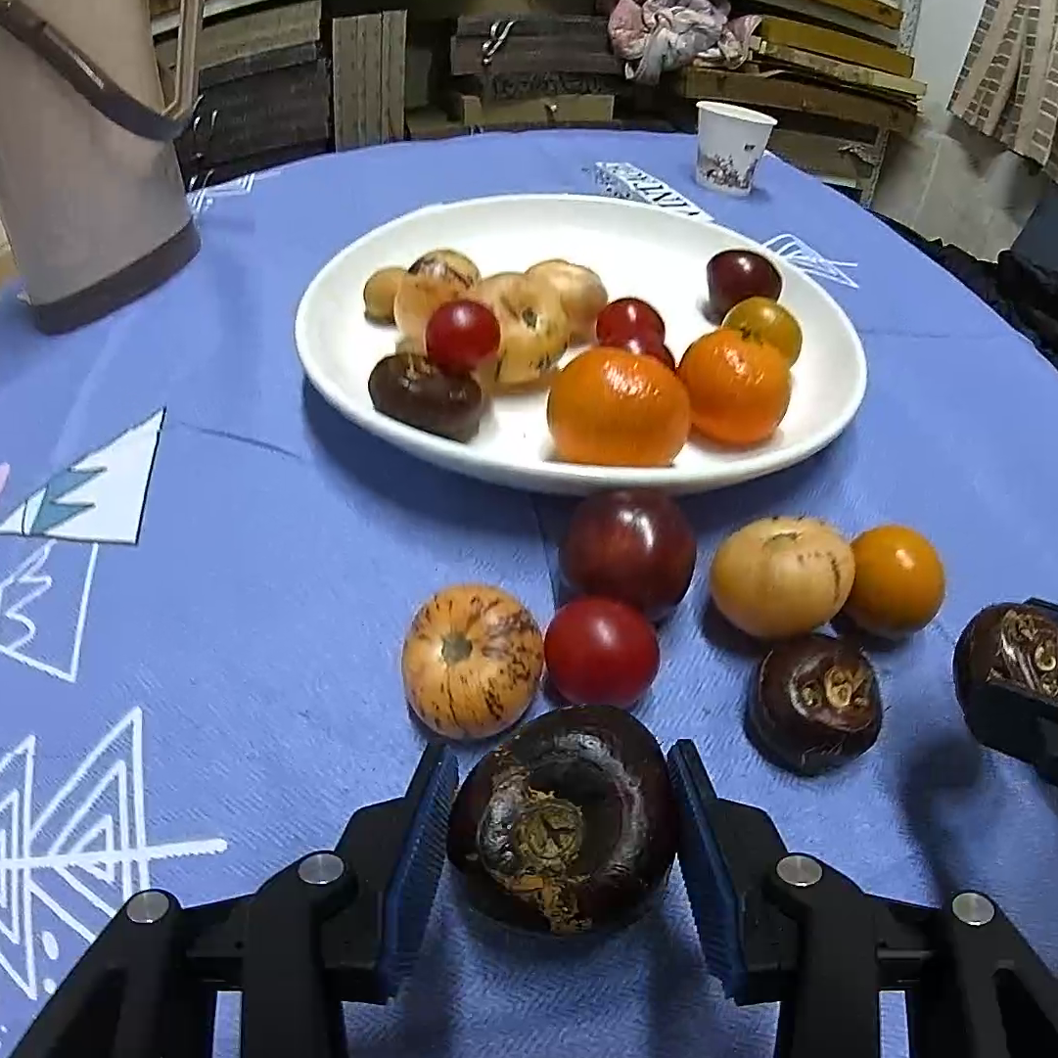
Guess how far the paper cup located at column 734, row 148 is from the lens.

401 millimetres

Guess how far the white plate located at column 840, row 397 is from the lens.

221 millimetres

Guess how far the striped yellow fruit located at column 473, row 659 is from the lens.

148 millimetres

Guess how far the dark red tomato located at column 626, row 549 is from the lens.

165 millimetres

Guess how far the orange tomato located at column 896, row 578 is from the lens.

167 millimetres

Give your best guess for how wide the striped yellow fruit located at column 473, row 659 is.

37 millimetres

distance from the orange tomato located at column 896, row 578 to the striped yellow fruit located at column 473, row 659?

129 millimetres

